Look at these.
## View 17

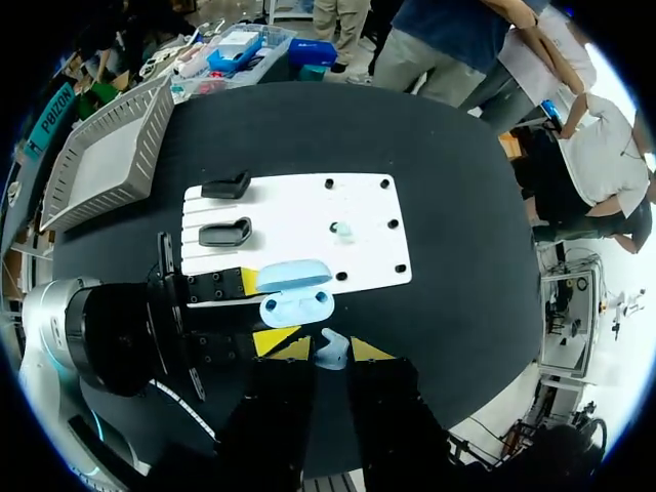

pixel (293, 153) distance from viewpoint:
285 millimetres.
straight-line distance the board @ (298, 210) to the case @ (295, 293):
151 millimetres.
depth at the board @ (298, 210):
264 millimetres.
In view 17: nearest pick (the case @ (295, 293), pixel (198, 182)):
The case @ (295, 293).
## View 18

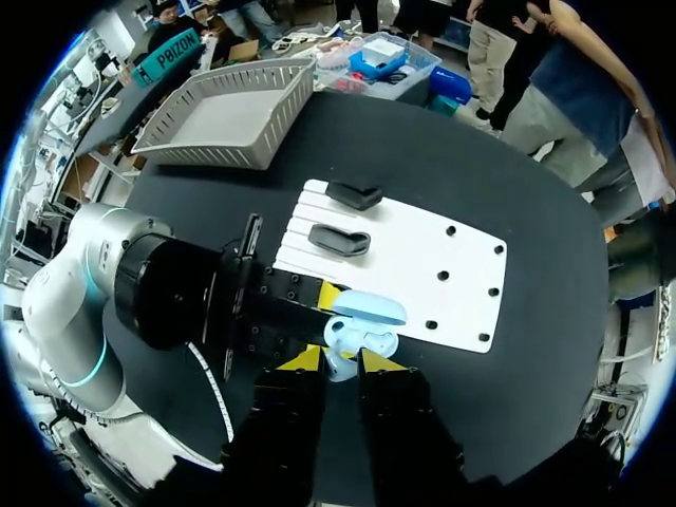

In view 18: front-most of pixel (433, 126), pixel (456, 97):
Pixel (433, 126).
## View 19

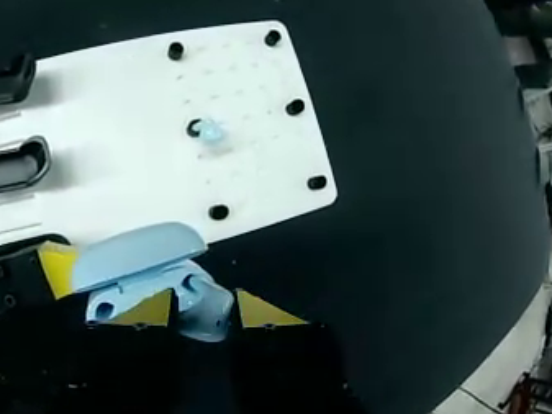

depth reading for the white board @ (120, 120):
213 millimetres.
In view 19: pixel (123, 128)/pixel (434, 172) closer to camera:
Pixel (123, 128).
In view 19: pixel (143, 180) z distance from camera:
220 millimetres.
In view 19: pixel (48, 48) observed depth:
197 millimetres.
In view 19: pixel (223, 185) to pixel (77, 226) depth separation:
40 millimetres.
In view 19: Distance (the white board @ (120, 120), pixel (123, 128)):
6 millimetres.
